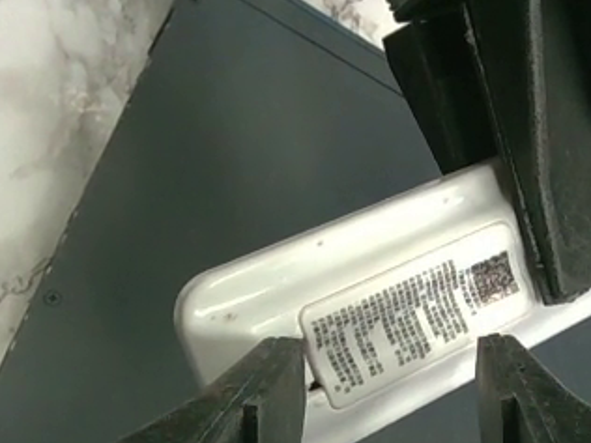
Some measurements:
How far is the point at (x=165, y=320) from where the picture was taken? The point at (x=165, y=320) sits about 30.5 centimetres away.
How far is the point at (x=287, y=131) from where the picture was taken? The point at (x=287, y=131) sits about 35.7 centimetres away.
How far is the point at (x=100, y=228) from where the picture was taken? The point at (x=100, y=228) sits about 30.5 centimetres away.
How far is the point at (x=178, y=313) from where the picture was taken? The point at (x=178, y=313) sits about 15.4 centimetres away.
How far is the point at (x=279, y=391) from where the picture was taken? The point at (x=279, y=391) sits about 11.9 centimetres away.
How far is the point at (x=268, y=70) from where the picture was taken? The point at (x=268, y=70) sits about 36.2 centimetres away.
